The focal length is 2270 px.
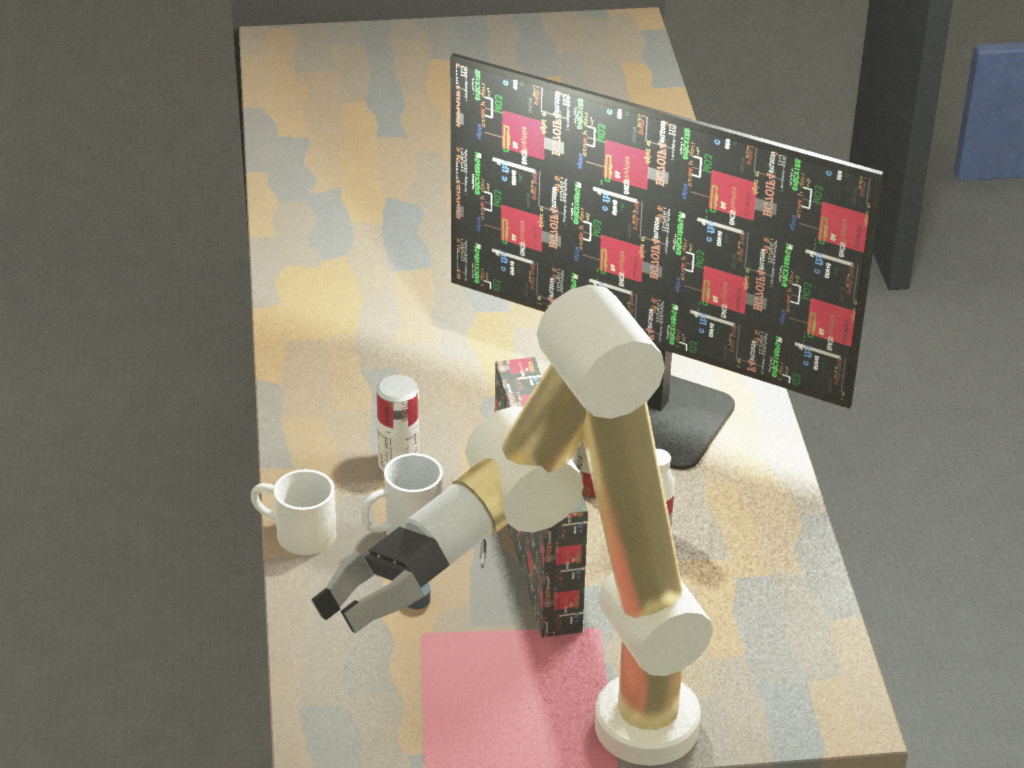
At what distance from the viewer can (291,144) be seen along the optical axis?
354.0cm

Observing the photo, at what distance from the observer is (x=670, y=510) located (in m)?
2.80

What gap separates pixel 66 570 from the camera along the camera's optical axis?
392.8cm

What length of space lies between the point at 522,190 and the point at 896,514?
1428 mm

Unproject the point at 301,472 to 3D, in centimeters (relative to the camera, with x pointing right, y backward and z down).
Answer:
(-26.2, -282.3, 11.0)

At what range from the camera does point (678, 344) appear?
2.93 m

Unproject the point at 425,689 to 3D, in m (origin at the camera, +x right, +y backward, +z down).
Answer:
(-0.101, -2.639, 0.355)

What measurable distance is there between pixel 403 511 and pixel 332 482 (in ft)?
0.32

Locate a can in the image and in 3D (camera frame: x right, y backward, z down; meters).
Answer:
[397, 418], at (-0.145, -2.862, 0.044)

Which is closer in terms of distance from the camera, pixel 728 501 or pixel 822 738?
pixel 822 738

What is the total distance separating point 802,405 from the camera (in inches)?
169.52

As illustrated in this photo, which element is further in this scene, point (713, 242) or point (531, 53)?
point (531, 53)

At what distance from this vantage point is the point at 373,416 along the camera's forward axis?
3026 millimetres

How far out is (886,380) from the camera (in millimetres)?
4368

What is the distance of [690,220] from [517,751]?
698mm

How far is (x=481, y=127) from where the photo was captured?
2.88 meters

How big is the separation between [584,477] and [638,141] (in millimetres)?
434

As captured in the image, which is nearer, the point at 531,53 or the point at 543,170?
the point at 543,170
